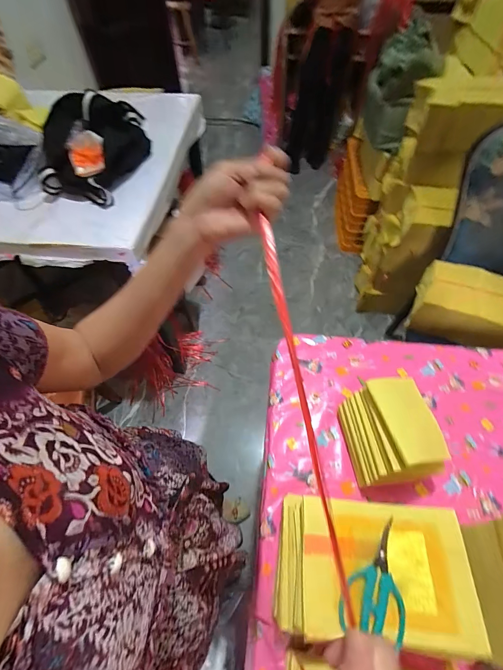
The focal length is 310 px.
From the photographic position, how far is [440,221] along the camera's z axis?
3.807 ft

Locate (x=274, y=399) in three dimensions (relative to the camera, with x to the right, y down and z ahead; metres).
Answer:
(0.051, 0.144, 0.701)

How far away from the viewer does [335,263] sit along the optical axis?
197.4 centimetres

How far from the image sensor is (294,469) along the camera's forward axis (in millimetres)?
622

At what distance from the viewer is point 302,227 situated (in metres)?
2.046

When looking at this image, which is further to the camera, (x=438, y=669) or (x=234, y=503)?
(x=234, y=503)

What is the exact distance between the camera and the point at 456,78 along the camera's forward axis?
1182 millimetres

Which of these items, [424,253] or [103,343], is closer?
[103,343]

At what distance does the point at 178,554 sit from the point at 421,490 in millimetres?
466

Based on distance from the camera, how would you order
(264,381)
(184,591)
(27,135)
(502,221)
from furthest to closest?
(264,381) > (502,221) > (27,135) > (184,591)

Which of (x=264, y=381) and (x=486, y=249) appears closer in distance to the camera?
(x=486, y=249)

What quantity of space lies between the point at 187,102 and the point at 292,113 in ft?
4.003

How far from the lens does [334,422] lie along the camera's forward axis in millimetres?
677

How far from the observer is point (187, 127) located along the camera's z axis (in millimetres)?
1413

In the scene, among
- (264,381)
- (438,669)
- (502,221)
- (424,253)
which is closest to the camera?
(438,669)

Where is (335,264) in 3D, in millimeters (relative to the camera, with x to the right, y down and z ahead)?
(529, -443, 1980)

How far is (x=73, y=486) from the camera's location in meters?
0.209

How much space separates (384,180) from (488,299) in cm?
70.9

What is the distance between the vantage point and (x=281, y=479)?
61.4 centimetres

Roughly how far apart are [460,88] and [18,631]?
5.494 feet

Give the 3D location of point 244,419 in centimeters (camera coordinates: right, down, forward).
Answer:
(-3.2, 38.5, 143.4)

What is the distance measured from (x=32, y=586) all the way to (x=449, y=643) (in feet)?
1.659

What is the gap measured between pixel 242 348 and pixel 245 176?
133.2 centimetres
